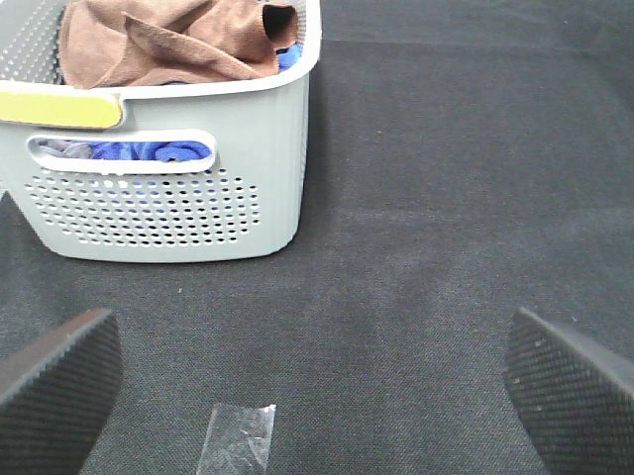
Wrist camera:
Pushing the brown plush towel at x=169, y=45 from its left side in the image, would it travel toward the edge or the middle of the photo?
the middle

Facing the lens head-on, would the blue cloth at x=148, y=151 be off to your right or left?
right

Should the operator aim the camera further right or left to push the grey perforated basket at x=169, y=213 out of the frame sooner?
right

